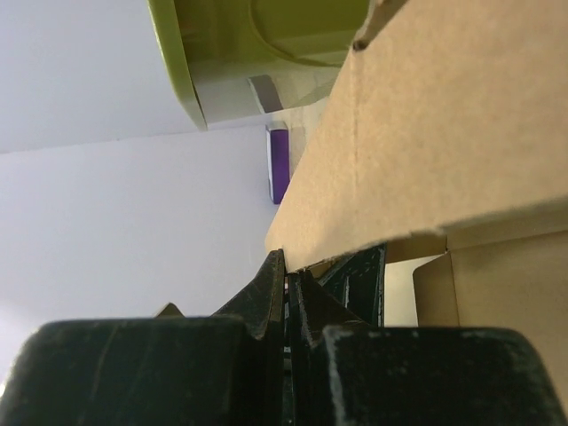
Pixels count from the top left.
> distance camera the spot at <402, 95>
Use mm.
Maybe 61 millimeters.
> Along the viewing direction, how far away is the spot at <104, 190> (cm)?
Its depth is about 81.0 centimeters.
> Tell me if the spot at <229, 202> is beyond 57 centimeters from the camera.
Yes.
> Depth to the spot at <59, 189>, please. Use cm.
It's 79.7 centimeters away.
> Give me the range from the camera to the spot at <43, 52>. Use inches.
Its depth is about 22.9 inches.
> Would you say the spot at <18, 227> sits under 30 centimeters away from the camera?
No.
